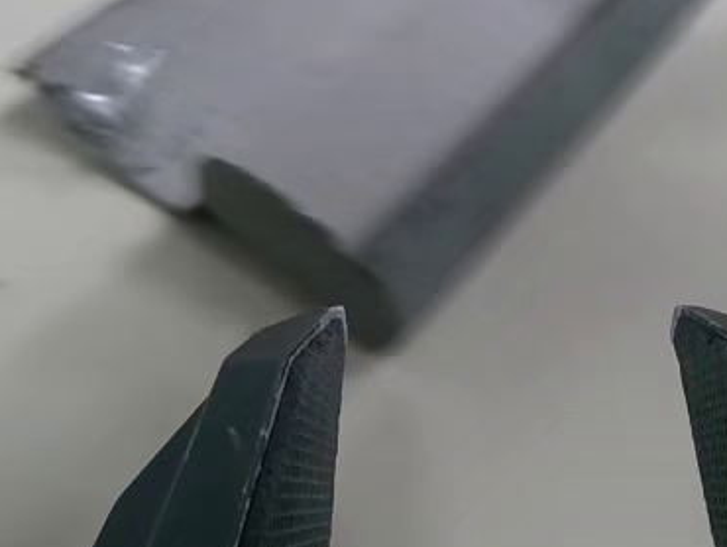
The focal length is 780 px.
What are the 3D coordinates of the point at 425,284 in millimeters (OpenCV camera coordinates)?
(13, 2, 158)

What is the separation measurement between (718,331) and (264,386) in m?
0.05

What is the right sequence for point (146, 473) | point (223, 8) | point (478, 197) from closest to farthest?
point (146, 473), point (478, 197), point (223, 8)

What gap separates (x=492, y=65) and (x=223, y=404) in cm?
16.9

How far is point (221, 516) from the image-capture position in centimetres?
6.3

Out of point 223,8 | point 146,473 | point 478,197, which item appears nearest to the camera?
point 146,473

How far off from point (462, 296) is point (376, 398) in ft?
0.11

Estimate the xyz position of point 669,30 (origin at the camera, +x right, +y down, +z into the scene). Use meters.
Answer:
(0.082, -0.065, 0.202)

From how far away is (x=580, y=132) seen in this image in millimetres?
185

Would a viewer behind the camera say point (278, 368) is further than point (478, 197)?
No

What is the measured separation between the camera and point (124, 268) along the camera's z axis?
0.18m

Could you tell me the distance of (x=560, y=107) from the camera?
0.18 meters

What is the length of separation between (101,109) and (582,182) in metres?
0.12

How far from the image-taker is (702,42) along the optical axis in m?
0.22

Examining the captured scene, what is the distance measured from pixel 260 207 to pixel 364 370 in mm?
41

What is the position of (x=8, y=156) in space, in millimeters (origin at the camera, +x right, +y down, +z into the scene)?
(-88, -29, 203)

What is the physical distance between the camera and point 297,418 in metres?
0.08

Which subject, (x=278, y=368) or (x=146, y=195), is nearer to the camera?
(x=278, y=368)

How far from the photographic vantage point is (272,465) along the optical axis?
0.07 metres

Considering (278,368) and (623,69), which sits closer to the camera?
(278,368)

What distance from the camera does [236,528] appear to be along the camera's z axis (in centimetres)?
6.2

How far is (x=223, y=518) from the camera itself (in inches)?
2.47

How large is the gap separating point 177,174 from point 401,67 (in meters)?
0.07
